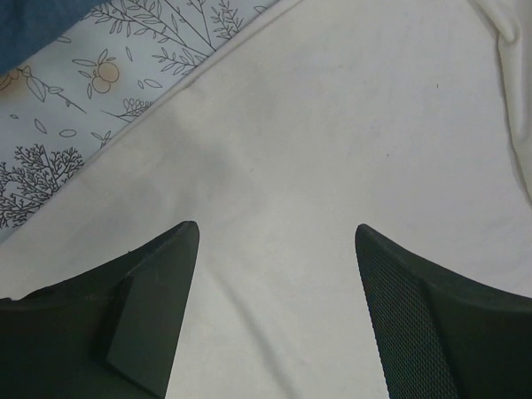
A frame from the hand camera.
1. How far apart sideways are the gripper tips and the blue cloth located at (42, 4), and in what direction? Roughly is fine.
4 inches left.
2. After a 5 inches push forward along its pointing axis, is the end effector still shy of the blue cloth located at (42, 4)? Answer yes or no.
No.
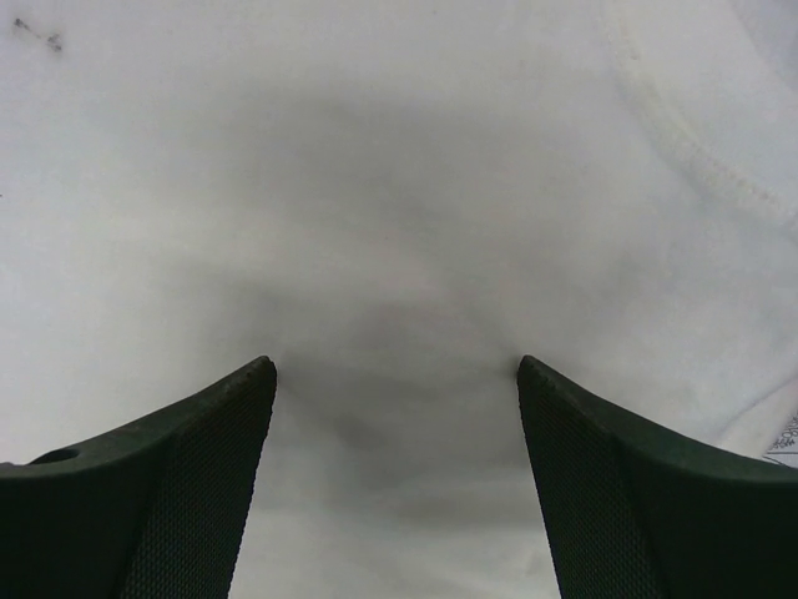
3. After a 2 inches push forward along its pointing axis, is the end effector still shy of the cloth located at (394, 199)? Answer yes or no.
No.
